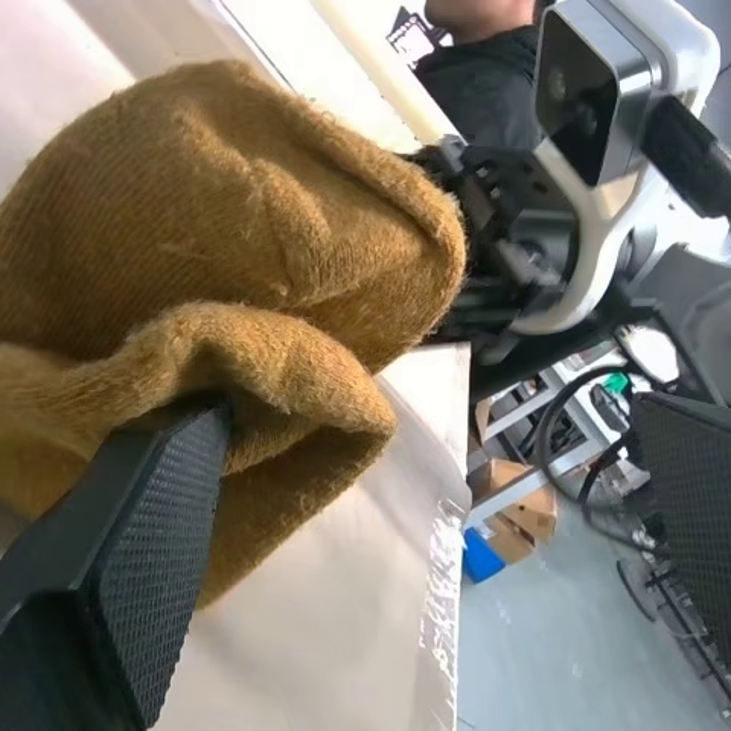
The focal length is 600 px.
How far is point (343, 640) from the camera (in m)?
0.175
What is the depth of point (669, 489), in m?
0.089
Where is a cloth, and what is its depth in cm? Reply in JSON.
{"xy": [203, 236], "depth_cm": 9.7}
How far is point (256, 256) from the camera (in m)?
0.097
